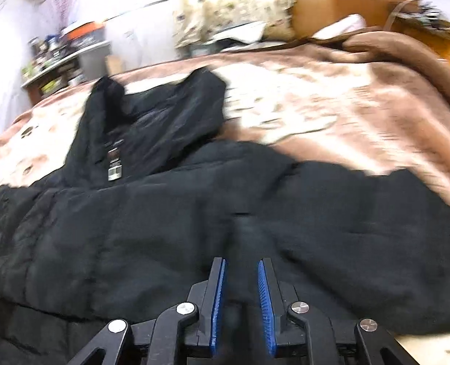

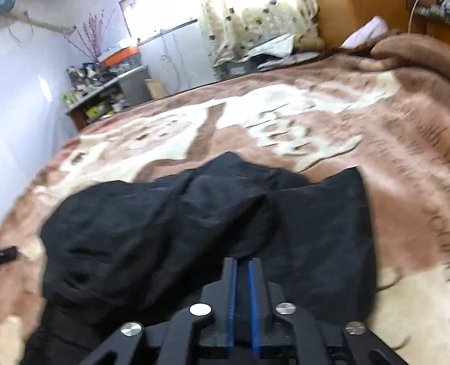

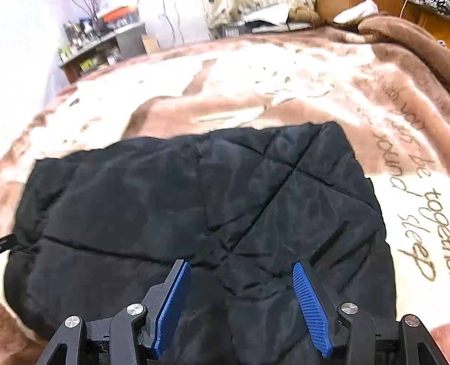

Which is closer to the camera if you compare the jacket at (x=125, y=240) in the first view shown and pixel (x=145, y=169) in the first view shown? Pretty sure it's the jacket at (x=125, y=240) in the first view shown.
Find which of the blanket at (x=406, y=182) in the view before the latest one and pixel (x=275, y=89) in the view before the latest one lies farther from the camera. I'd go with pixel (x=275, y=89) in the view before the latest one.
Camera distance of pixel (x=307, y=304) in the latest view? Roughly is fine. It's about 8cm away.
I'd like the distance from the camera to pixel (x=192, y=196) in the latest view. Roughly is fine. 19cm.
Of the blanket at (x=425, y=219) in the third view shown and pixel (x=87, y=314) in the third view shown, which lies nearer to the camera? Pixel (x=87, y=314) in the third view shown is closest.
